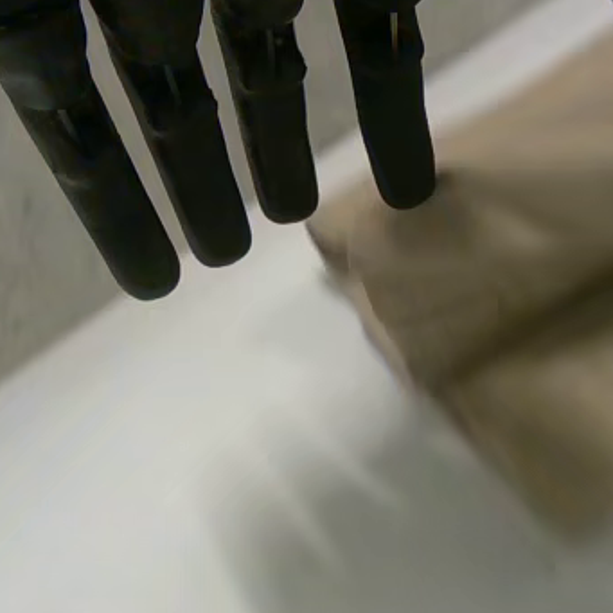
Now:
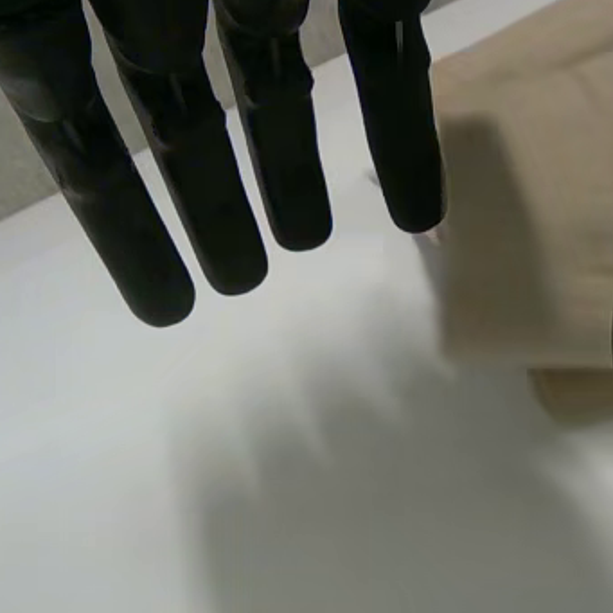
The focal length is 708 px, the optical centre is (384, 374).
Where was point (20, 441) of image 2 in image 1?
out of view
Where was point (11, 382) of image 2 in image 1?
out of view
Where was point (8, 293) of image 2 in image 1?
out of view
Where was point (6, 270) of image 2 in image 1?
out of view
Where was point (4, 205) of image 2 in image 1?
out of view
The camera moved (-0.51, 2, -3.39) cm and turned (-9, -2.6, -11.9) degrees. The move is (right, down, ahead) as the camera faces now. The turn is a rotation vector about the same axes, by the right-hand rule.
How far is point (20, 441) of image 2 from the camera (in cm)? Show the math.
Same point in image 1: out of view, so can't triangulate
Depth by eye: about 32.4 cm
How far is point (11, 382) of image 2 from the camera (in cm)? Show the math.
Same point in image 1: out of view, so can't triangulate
Depth by eye: about 36.9 cm
